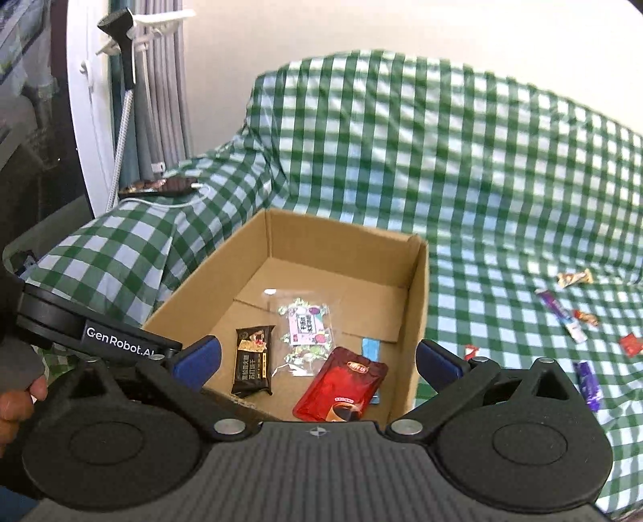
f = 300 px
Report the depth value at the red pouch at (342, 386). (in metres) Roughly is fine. Maybe 0.35 meters.
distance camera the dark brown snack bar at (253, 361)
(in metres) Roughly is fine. The dark brown snack bar at (253, 361) sits about 0.36 meters away.
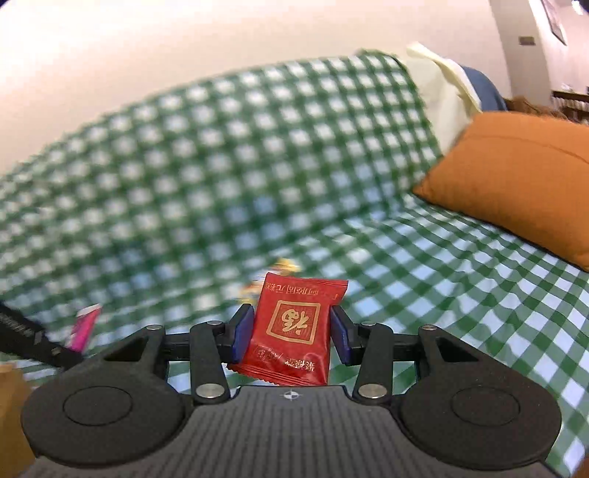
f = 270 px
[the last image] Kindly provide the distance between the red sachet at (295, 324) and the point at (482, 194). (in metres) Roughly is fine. My estimate is 0.58 meters.
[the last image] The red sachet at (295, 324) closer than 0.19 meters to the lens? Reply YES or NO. YES
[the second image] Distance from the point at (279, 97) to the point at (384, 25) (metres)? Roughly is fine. Looks like 0.56 meters.
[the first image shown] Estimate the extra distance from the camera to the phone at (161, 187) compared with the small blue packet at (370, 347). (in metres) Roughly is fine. I'd say 0.09 meters.
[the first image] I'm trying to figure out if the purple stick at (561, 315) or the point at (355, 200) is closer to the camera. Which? The purple stick at (561, 315).
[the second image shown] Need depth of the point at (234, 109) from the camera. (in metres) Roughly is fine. 0.53 meters from the camera.
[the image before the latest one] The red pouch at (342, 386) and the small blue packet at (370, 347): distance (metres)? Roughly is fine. Just about 0.08 meters.
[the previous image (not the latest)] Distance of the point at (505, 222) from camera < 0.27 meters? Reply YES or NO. NO
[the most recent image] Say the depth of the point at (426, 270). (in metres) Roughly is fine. That's 0.46 meters.
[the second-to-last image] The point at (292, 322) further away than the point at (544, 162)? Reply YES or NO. NO
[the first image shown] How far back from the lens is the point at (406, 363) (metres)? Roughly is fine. Its depth is about 0.32 meters.
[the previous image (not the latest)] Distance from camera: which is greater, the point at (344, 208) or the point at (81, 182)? The point at (81, 182) is more distant.
